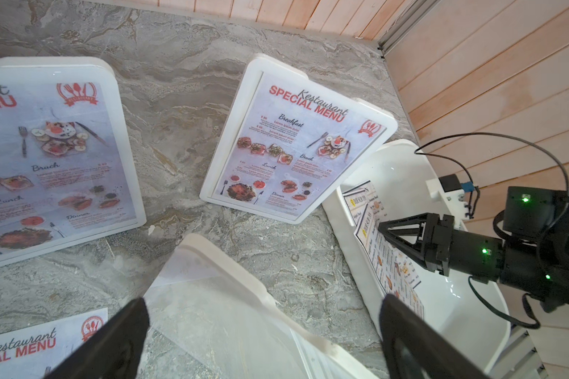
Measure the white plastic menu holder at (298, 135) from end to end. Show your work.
Real span ≈ 16.2 cm
Opposite edges: (225, 124), (351, 172)
Span in pixels = sqrt((351 - 225)^2 + (172 - 124)^2) = 135 px
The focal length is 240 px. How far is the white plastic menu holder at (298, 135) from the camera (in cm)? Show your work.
Distance from the camera = focal length * real span / span in pixels = 240 * 16.2 / 135 = 28.8 cm
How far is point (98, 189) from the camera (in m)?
0.23
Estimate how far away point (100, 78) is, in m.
0.16
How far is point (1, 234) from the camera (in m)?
0.22
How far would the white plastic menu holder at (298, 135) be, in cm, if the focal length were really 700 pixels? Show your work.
Distance from the camera = focal length * real span / span in pixels = 700 * 16.2 / 135 = 84.0 cm
